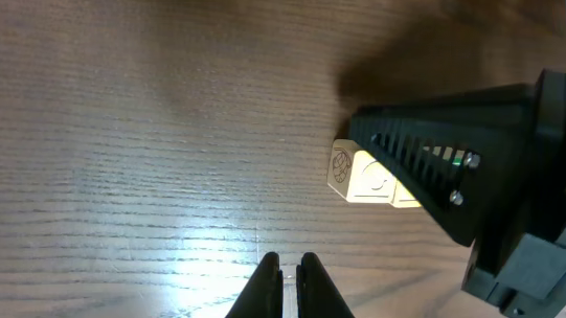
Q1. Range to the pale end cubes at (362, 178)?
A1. Looks like 0.189m.

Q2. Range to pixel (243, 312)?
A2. Looks like 0.066m.

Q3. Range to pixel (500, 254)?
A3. Looks like 0.128m.

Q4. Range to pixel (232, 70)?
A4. Looks like 0.185m.

